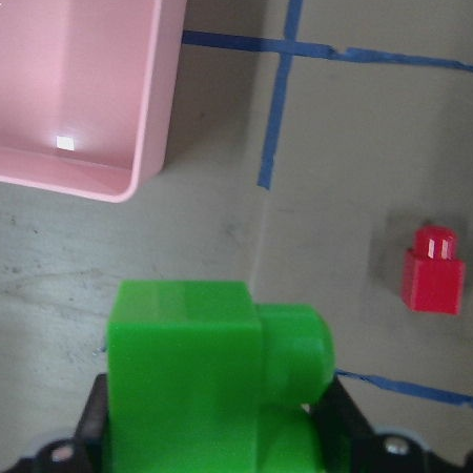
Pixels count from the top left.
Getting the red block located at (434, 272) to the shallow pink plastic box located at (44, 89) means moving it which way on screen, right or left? left
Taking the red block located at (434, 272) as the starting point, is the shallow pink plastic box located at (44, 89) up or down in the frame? up
